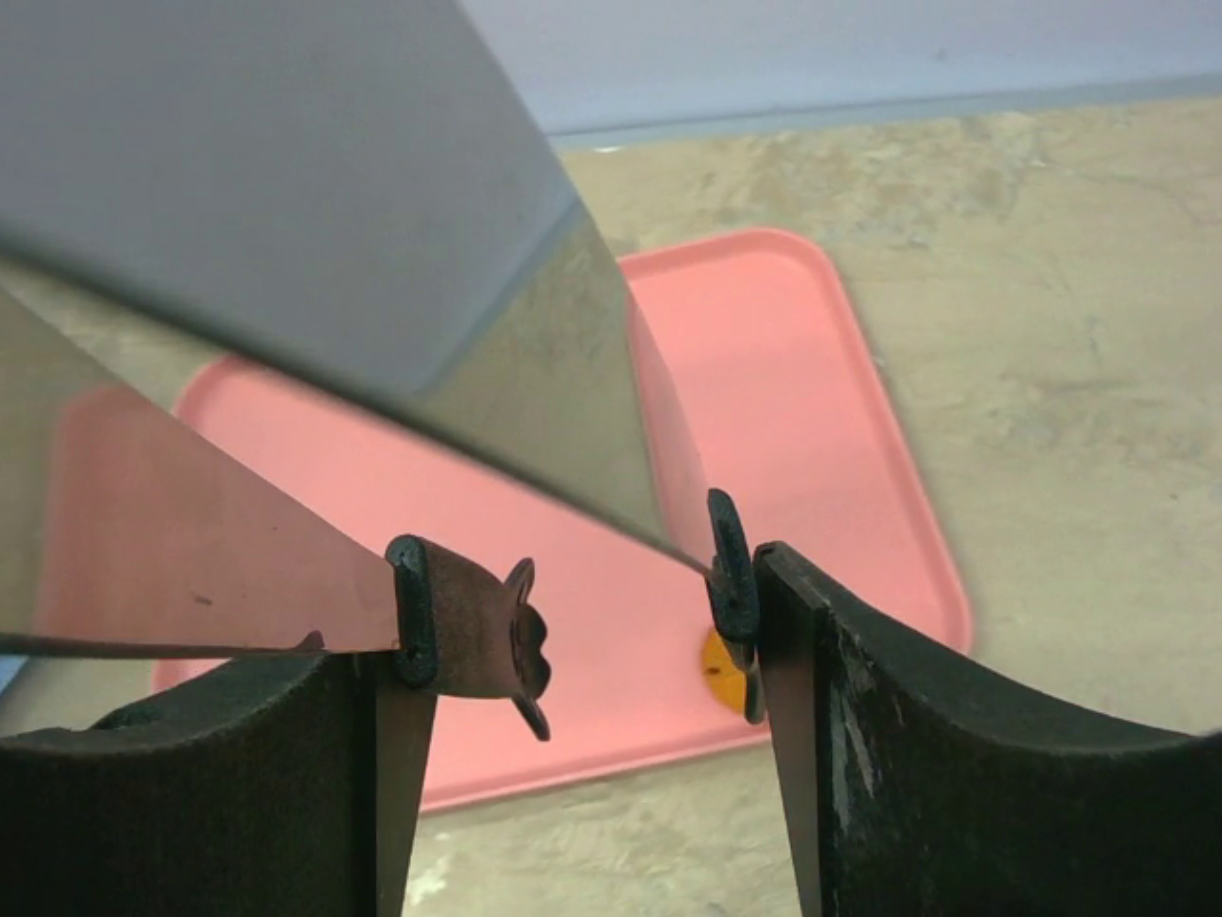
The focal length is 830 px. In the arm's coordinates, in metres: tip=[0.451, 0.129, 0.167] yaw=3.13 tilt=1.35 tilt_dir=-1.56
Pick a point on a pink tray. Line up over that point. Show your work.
Pink tray: pixel (778, 383)
Where the gripper would land: (667, 713)
Gap right in the image ≈ 0.051 m
Gap up in the image ≈ 0.135 m
Image right, in the arm's axes = (cos(yaw), sin(yaw)) = (cos(3.13), sin(3.13)) = (-1.000, 0.012)
Image up, in the arm's axes = (-sin(yaw), cos(yaw)) = (-0.012, -1.000)
Move = gap right × image right + gap up × image up = 0.051 × (-1.000, 0.012) + 0.135 × (-0.012, -1.000) = (-0.053, -0.134) m
Goal = tip + move = (0.451, 0.129) + (-0.053, -0.134) = (0.398, -0.005) m
Distance to move = √((-0.053)² + (-0.134)²) = 0.144 m
Lined up to begin with (within 0.02 m)? 0.144 ≥ 0.02, so no
